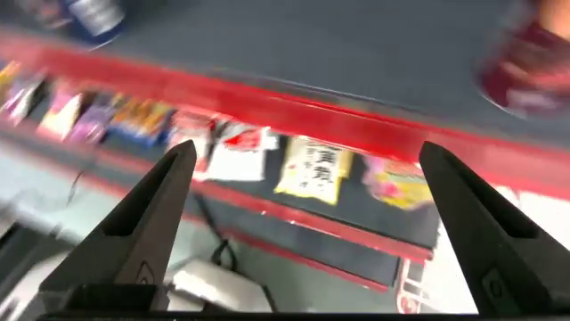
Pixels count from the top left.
Estimate depth: the surface at (353, 16). Use cm. Around 26.4 cm
is the surface at (322, 224) behind the surface at (184, 82) depth-wise
True or false? True
Is the surface at (289, 164) or is the surface at (303, 267) the farther one from the camera? The surface at (303, 267)
So how far is the surface at (289, 164) from the surface at (303, 267)? Use cm. Around 53.5 cm
